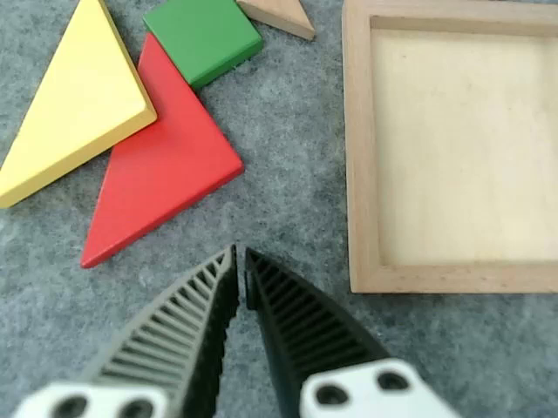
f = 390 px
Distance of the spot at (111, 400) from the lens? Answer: 0.070m from the camera.
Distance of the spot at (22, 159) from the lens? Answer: 0.140m from the camera.
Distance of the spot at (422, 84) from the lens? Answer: 0.167m from the camera.
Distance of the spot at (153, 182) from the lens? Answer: 0.145m from the camera.
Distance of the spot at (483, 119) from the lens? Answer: 0.166m from the camera.
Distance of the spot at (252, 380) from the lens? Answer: 0.140m from the camera.
